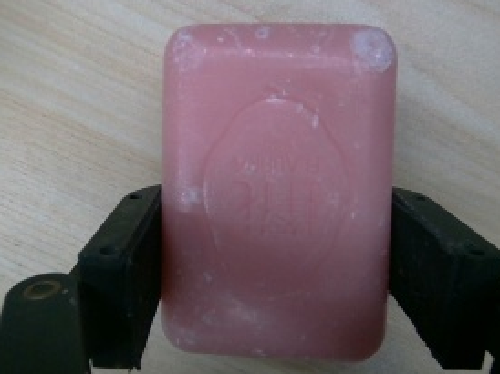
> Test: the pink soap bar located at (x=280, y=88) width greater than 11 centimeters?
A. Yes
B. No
B
